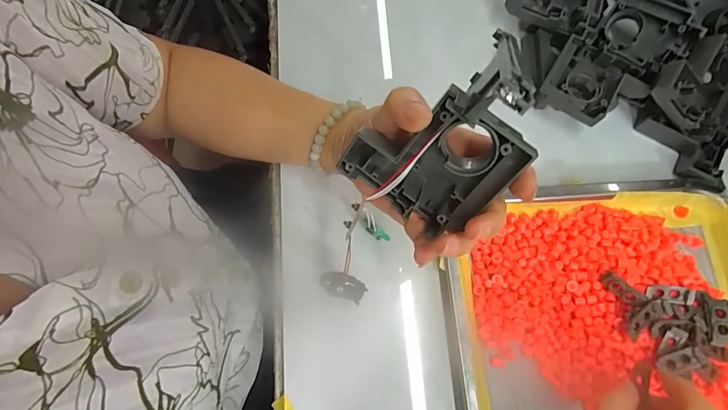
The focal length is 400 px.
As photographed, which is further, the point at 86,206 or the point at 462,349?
the point at 462,349

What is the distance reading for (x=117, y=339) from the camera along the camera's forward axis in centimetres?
21.6

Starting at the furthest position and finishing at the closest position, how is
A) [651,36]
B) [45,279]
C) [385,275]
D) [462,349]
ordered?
[651,36] > [385,275] > [462,349] > [45,279]

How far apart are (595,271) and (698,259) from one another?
0.334 feet

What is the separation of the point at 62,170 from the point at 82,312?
76 millimetres

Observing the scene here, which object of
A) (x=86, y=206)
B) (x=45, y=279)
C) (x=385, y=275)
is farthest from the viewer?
(x=385, y=275)

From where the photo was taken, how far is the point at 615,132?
383mm

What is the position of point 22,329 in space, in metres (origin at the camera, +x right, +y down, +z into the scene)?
(-0.155, 0.057, 0.180)

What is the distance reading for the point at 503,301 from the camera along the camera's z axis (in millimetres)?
318

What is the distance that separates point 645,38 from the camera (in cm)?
37.5

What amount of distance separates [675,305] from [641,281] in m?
0.029

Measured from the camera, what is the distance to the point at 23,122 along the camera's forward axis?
0.196 metres

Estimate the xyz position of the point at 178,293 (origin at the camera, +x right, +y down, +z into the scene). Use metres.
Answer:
(-0.119, 0.057, 0.255)

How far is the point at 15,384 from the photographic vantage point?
17.6 cm

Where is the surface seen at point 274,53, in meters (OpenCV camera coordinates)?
(-0.089, -0.151, 0.394)

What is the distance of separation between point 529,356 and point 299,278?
0.194 metres

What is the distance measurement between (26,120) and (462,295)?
0.295 meters

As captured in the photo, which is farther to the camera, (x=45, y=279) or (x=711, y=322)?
(x=711, y=322)

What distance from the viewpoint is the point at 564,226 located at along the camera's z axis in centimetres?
33.6

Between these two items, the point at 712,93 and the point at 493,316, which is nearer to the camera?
the point at 493,316

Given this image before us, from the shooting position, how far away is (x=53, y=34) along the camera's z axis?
236 millimetres

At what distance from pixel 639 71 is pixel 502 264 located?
0.697 ft

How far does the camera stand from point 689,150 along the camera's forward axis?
363mm
